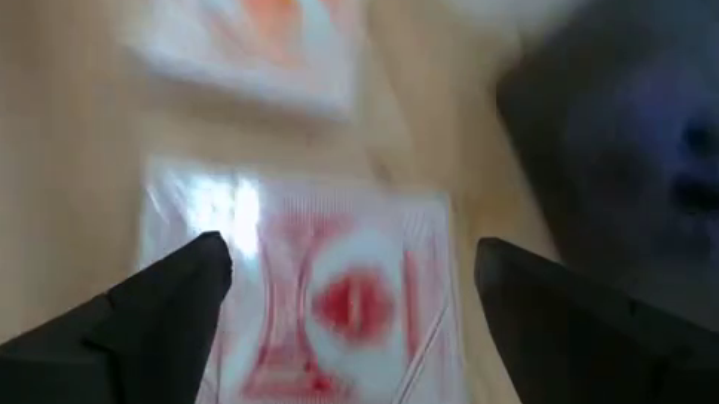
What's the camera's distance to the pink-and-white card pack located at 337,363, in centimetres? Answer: 14.1 cm
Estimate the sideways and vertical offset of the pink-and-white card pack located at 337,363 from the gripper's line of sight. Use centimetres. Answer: left: 0.1 cm / down: 4.6 cm
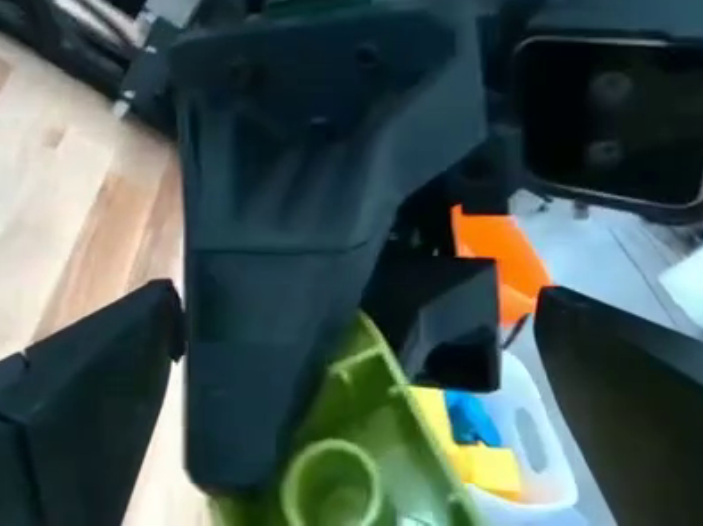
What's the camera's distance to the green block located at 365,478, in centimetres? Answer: 8.0 cm
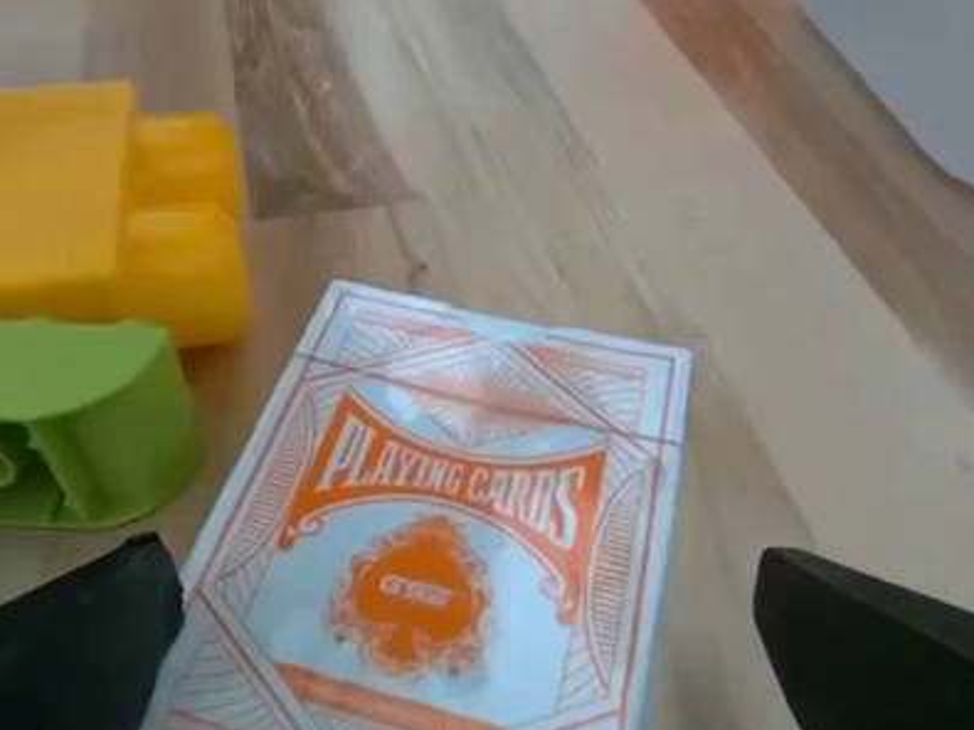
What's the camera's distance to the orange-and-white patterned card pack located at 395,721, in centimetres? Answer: 10.8 cm
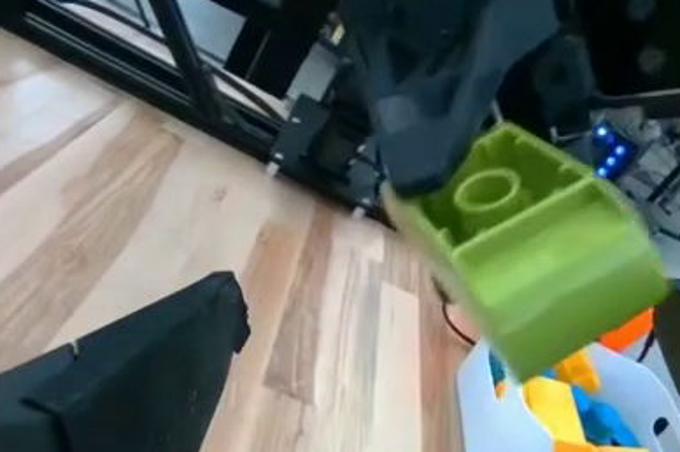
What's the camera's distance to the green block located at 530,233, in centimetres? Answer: 10.7 cm
